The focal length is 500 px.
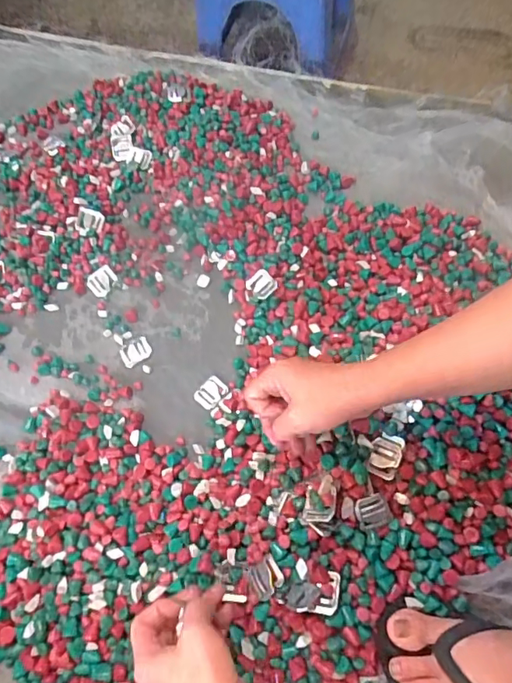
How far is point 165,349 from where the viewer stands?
607 mm

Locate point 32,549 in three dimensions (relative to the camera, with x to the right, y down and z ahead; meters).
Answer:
(-0.219, 0.204, 0.492)

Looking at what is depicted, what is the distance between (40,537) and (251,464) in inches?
8.63

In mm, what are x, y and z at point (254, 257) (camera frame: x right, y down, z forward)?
(-1, -107, 636)

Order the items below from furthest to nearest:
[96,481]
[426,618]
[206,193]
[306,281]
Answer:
[206,193], [306,281], [96,481], [426,618]

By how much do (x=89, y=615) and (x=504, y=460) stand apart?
0.42 metres

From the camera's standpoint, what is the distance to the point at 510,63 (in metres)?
0.96

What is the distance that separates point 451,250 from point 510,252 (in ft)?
0.22

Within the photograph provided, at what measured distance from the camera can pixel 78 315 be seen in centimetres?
63.1

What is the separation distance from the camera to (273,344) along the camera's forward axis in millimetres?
577

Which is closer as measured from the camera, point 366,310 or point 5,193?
point 366,310

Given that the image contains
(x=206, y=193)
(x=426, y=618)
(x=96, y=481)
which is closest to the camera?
(x=426, y=618)

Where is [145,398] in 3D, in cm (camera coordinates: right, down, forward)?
(-12.8, 6.6, 57.9)

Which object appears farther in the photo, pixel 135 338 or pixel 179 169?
pixel 179 169

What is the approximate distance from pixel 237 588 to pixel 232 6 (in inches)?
35.54

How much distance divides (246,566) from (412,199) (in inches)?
19.15

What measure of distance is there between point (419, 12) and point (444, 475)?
0.96 metres

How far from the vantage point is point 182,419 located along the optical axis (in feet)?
1.87

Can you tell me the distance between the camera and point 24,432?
567 mm

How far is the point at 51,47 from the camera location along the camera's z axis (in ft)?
2.65

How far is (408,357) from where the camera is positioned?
378 mm

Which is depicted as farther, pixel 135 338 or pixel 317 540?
pixel 135 338

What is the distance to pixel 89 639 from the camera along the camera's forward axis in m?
0.46
